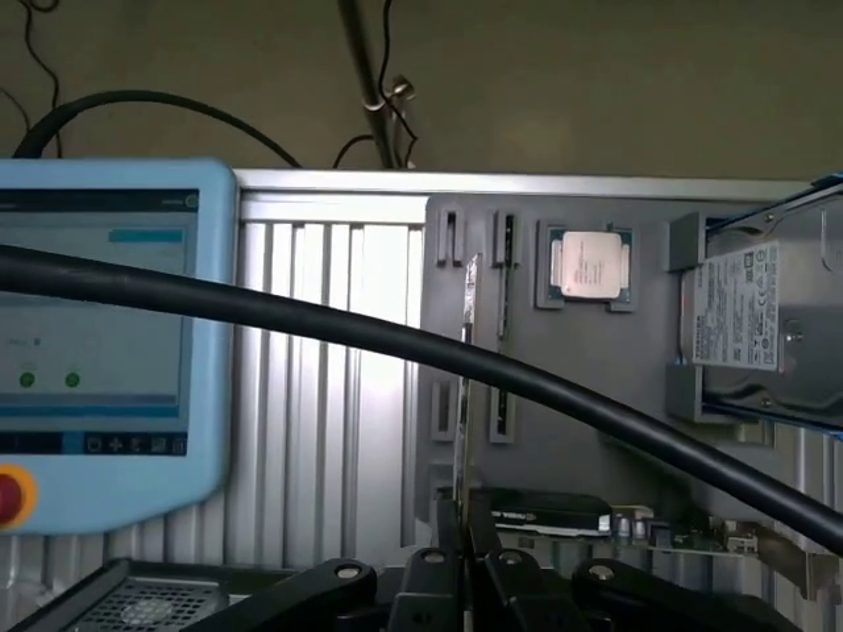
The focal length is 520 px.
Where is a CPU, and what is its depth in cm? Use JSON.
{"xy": [589, 263], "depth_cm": 32.7}
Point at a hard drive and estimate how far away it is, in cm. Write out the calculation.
Position in the image: (751, 316)
Edges: (761, 208), (761, 416)
Apparent size = 416 − 208 = 208 px
Real size ≈ 10.4 cm
Distance from the camera = focal length × real size ÷ apparent size = 520 × 10.4 ÷ 208 = 26.0 cm
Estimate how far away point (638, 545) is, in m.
0.254
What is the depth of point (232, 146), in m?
1.234
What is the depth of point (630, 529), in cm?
26.1
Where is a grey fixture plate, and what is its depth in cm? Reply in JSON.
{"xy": [580, 353], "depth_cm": 33.7}
